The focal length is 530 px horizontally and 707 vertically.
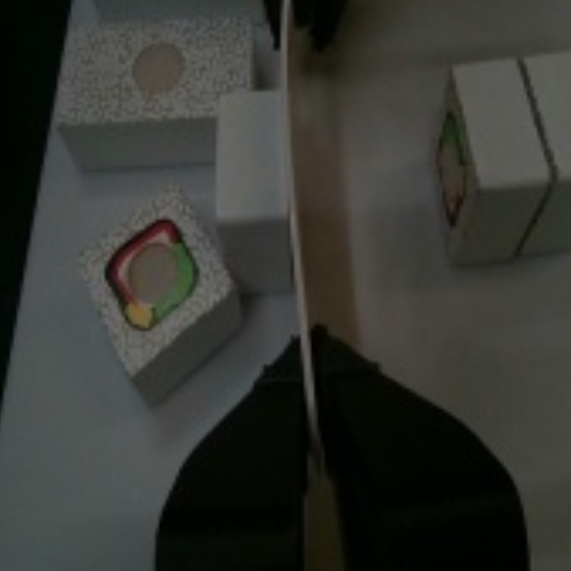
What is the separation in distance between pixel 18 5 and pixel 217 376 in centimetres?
16.8

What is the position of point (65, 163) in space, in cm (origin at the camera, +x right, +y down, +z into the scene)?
(-8.6, -3.6, 20.8)

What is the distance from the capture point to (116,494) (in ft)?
0.546

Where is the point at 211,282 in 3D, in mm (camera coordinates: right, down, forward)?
(-22, -1, 161)

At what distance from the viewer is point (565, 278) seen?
7.06 inches

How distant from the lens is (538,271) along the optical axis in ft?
0.592

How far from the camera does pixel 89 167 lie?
0.204 meters

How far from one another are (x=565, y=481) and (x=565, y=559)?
0.017 m

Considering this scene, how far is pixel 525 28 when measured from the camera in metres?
0.216

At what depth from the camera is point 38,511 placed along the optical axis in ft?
0.546

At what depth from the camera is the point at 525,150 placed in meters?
0.149

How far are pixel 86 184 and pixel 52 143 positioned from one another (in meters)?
0.022

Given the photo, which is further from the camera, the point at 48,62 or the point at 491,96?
the point at 48,62

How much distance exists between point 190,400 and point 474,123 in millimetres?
109

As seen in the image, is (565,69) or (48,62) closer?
(565,69)

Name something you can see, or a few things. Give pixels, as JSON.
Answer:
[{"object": "sushi roll", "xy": [255, 170]}]

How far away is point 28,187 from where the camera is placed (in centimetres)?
20.9
